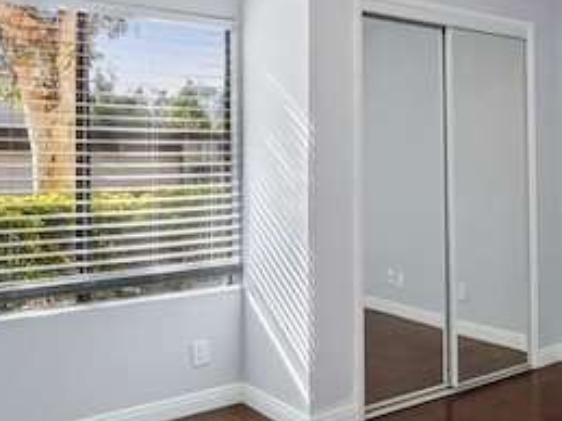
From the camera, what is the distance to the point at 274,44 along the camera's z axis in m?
3.65

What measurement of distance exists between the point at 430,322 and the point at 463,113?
4.00 ft

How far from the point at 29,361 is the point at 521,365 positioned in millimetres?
2690

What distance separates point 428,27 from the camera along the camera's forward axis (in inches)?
147

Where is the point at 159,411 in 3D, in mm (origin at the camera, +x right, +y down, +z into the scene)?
(-582, 1028, 3756)

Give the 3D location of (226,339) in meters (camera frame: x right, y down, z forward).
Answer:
(-0.27, 0.71, 3.95)

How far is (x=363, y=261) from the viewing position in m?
3.52

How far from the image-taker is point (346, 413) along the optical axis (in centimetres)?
345

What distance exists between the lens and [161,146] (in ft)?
12.6

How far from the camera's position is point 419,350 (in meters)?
3.81

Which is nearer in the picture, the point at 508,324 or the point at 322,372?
the point at 322,372

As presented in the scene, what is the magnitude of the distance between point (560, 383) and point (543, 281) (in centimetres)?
67

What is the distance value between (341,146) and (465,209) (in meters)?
0.92

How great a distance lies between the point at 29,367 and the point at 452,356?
6.99ft

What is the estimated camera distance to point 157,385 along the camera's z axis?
3768 millimetres

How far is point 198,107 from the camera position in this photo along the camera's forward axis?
12.8ft

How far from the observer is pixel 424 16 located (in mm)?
3683

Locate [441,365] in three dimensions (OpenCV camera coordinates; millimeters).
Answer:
(930, 901, 3868)

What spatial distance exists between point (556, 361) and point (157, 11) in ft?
10.3
